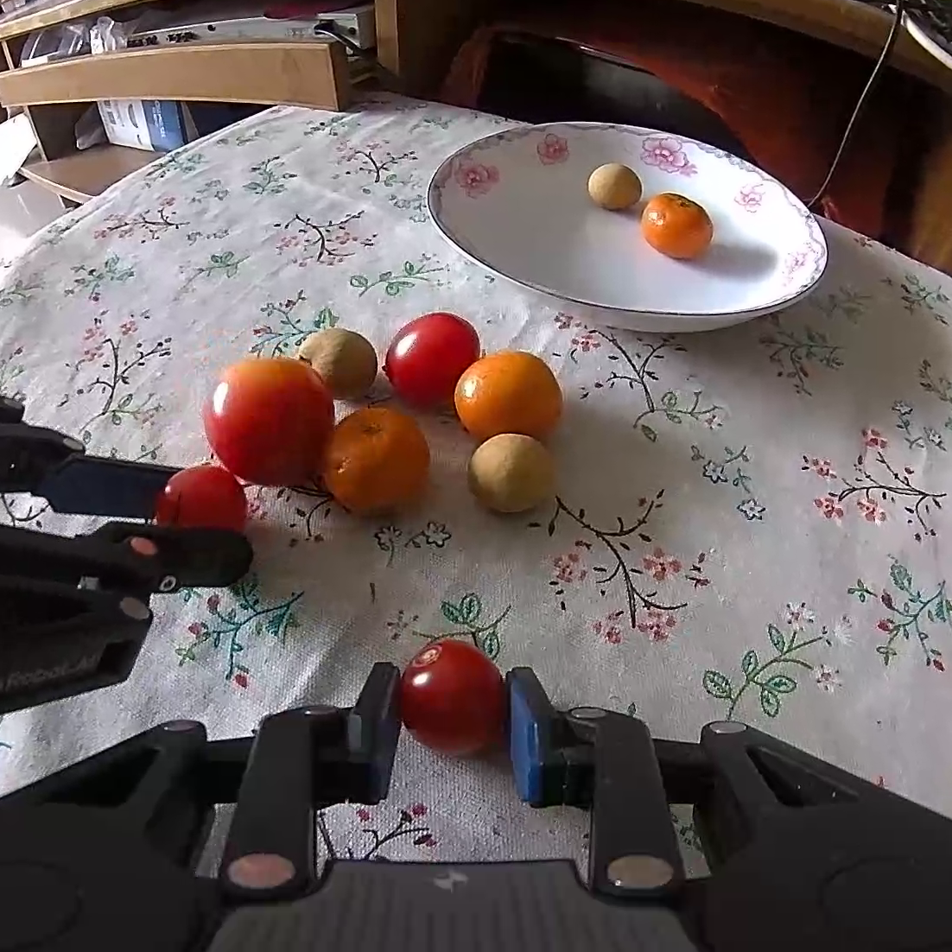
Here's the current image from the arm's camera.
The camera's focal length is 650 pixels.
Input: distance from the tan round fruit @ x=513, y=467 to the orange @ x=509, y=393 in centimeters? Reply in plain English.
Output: Straight line: 2.6cm.
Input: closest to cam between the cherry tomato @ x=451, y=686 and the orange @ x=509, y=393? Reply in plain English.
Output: It's the cherry tomato.
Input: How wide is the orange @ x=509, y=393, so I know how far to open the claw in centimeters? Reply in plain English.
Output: Close to 3.4cm.
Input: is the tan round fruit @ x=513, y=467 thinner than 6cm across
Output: Yep
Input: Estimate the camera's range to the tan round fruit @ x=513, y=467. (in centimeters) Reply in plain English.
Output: I'd estimate 18.8cm.
